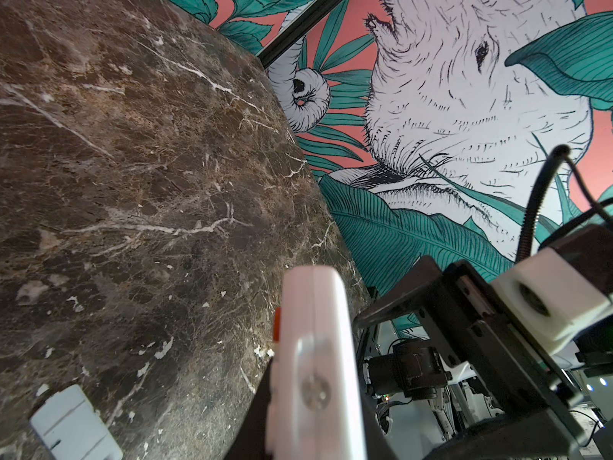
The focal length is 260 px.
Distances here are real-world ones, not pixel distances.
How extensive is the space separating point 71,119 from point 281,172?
359mm

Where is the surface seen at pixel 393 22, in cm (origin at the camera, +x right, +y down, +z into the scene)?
(21.9, -49.1, 63.6)

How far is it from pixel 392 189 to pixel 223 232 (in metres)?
0.53

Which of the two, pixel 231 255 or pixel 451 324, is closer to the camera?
pixel 451 324

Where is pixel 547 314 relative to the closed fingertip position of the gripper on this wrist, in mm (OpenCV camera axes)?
(129, -6, 43)

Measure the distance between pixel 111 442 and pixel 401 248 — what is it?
2.321 ft

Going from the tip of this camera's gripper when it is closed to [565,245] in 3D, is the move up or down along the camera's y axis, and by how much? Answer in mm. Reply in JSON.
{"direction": "up", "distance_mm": 41}

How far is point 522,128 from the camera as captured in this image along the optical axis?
589 mm

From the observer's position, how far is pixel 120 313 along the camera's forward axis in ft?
0.71

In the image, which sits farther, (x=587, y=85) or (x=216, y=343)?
(x=587, y=85)

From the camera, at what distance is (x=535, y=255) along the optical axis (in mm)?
136

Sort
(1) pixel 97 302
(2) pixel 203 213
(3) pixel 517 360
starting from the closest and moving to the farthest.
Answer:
1. (3) pixel 517 360
2. (1) pixel 97 302
3. (2) pixel 203 213

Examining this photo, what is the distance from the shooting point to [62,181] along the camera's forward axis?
0.21 meters

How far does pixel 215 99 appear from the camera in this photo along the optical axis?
1.469ft

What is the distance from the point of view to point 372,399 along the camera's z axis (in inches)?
16.60

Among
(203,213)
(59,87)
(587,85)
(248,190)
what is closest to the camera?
(59,87)

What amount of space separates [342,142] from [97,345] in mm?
689

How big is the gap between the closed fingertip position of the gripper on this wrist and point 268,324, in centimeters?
27.6

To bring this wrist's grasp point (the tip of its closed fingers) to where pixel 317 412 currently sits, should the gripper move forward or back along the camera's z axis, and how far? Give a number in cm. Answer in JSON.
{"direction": "back", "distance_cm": 3.8}

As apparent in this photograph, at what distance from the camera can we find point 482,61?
1.927ft

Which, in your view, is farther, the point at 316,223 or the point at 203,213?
the point at 316,223

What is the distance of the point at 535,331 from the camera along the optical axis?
159mm

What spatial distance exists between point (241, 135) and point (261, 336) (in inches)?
13.09

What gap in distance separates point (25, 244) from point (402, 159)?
0.72m

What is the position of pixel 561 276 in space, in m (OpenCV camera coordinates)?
(0.121, 0.021, 0.123)

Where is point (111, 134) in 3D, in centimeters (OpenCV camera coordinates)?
(-20.1, -9.2, 26.4)

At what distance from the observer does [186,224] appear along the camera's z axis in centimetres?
30.1
